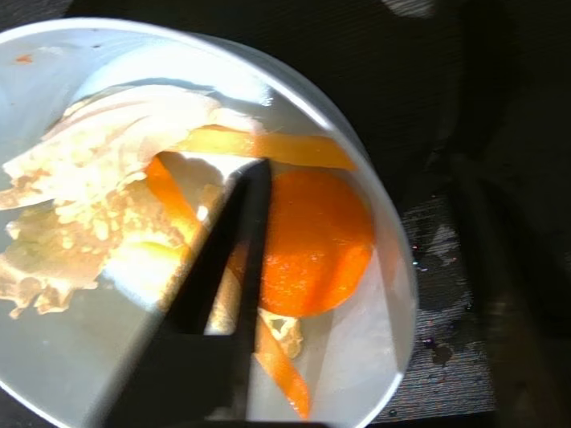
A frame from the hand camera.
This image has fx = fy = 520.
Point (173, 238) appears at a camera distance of 5.6 inches.
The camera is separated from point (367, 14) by 5.3 inches.
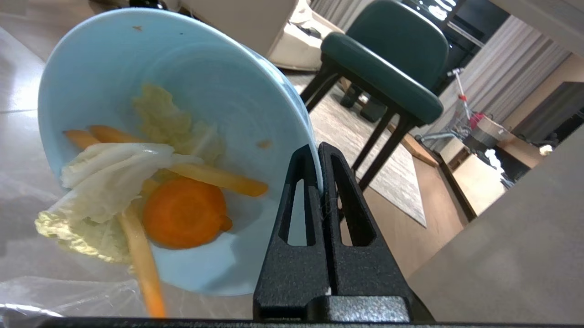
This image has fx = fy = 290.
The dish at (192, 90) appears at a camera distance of 5.8 inches.
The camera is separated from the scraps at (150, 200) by 5.6 inches.
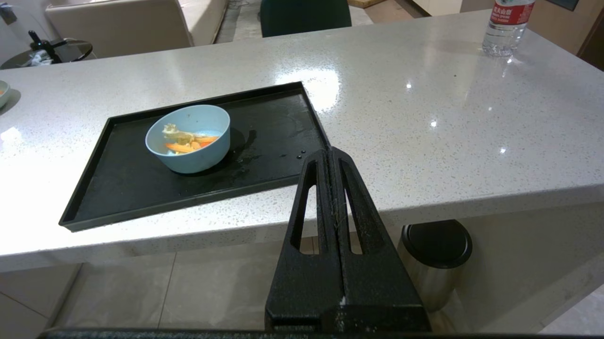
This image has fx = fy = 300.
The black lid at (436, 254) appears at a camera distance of 35.7 inches.
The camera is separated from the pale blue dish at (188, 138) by 18.0 inches.
